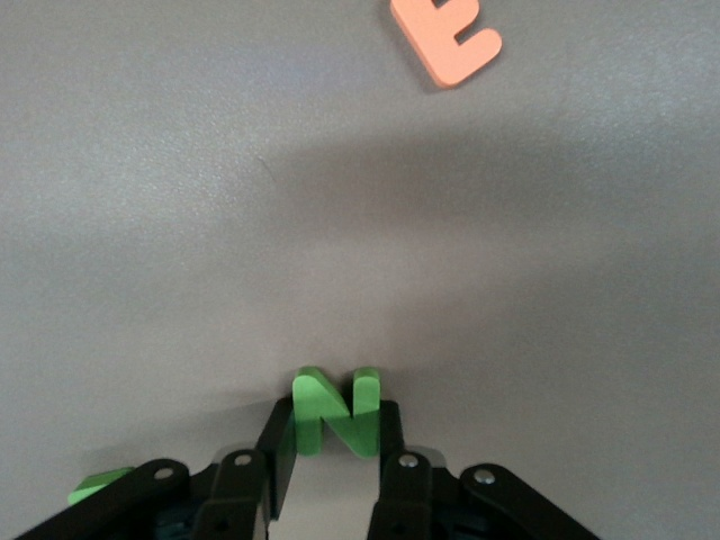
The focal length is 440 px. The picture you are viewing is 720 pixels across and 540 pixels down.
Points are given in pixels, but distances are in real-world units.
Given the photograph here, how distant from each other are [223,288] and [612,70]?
0.464 ft

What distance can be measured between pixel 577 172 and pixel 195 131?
122mm

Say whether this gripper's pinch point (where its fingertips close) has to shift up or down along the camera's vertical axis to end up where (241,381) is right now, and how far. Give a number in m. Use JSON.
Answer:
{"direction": "up", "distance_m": 0.024}

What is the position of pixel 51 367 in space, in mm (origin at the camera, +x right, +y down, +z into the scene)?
(-112, 33, 155)

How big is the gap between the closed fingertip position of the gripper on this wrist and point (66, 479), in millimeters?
104

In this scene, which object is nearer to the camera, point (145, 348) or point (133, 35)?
point (133, 35)

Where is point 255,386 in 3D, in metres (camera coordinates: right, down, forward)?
(-0.038, 0.040, 0.156)

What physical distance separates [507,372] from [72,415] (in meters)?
0.159

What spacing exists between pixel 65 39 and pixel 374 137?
9.8 cm

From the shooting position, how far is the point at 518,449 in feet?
0.526

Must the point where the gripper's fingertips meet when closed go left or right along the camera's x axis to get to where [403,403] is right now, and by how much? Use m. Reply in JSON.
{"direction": "right", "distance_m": 0.025}

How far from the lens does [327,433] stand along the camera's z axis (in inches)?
6.29

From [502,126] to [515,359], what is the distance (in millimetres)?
78

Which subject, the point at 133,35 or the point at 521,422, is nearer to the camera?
the point at 133,35

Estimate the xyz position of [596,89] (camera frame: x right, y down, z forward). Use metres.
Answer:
(0.072, -0.057, 0.133)

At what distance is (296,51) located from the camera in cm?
13.1

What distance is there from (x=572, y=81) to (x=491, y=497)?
0.395ft

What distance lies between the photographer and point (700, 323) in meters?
0.149

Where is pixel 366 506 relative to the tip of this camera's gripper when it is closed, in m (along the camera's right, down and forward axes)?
(0.011, 0.027, 0.002)

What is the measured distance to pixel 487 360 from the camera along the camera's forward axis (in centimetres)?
15.3

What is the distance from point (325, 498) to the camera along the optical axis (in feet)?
0.544

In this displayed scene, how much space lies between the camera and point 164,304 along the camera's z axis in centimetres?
14.9

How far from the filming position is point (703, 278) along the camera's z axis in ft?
0.477

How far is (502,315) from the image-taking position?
5.87 inches

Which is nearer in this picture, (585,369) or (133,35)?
(133,35)
